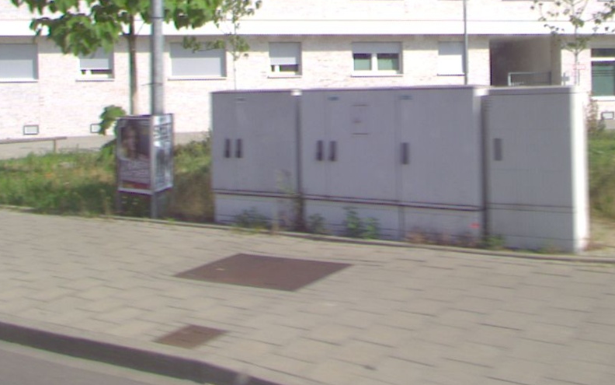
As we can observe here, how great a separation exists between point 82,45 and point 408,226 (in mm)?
6140

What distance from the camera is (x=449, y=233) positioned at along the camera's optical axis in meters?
6.96

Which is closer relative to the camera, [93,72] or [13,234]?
[13,234]

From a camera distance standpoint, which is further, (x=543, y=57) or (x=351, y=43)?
(x=543, y=57)

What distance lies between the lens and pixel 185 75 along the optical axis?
1219 inches

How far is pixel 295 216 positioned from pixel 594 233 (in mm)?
2966

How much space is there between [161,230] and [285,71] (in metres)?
24.0

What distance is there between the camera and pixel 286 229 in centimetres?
787

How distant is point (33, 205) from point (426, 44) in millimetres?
24336

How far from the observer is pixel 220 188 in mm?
8511

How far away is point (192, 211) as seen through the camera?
9.24 metres

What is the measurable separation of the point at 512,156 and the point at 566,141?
0.49m

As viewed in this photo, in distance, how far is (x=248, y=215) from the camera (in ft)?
27.2

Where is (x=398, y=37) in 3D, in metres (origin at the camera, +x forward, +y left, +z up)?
(32.03, -3.92, 6.34)

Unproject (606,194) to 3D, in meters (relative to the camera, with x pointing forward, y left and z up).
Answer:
(8.53, -3.41, -0.02)

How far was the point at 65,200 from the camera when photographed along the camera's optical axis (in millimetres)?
10015

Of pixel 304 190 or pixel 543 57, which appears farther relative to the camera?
pixel 543 57

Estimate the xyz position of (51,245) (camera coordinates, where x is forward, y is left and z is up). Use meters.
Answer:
(7.76, 2.50, -0.48)

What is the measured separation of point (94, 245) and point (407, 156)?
10.4ft

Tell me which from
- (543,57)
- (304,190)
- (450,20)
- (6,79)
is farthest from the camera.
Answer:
(543,57)

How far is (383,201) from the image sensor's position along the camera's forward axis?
24.1 ft

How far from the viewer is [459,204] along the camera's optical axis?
22.6ft

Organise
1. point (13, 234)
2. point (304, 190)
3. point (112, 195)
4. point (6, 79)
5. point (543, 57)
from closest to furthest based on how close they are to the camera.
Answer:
point (304, 190) < point (13, 234) < point (112, 195) < point (6, 79) < point (543, 57)
